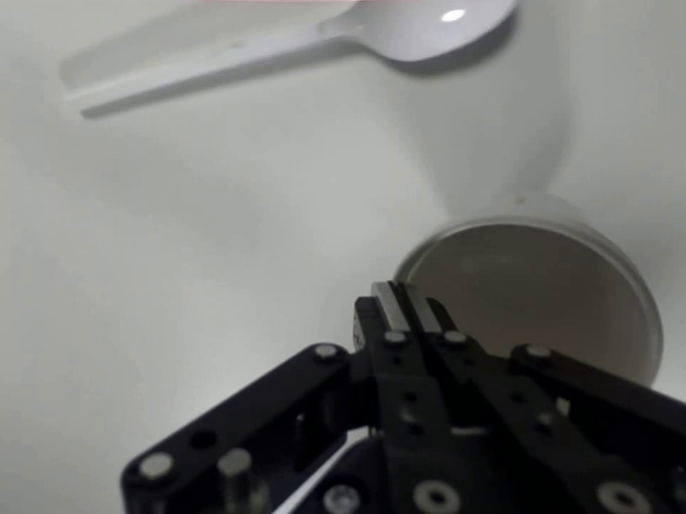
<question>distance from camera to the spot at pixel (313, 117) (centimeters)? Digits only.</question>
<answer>20.4</answer>
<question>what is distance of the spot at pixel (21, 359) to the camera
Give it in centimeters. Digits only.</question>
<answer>21.7</answer>
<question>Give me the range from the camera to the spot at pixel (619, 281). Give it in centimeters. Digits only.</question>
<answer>18.6</answer>
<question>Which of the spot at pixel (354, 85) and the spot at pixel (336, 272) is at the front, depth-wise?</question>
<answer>spot at pixel (354, 85)</answer>
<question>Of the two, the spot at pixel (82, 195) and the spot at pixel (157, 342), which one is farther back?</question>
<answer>spot at pixel (157, 342)</answer>
